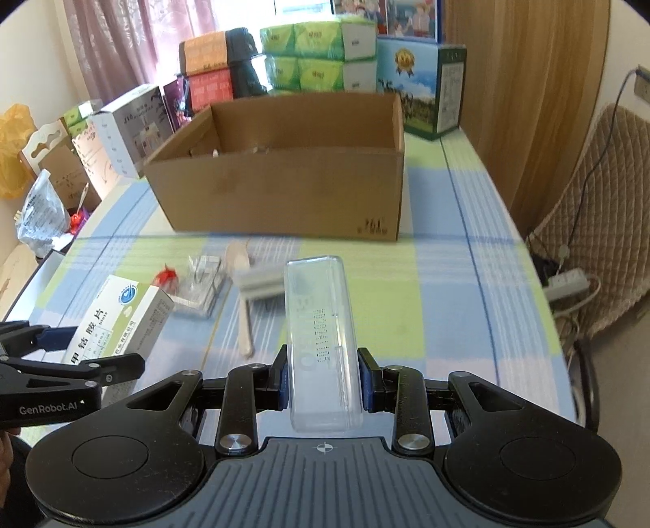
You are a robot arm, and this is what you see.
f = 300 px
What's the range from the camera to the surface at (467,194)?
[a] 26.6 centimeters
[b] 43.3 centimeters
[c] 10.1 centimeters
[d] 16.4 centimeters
b
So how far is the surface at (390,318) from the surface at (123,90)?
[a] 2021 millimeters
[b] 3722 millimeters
a
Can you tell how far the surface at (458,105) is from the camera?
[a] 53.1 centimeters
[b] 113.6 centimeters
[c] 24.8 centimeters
a
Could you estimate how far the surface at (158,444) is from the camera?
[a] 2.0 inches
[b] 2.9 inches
a
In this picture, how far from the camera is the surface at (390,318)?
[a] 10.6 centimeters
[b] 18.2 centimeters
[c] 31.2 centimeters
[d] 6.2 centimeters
c
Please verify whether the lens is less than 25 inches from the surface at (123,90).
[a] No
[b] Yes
a
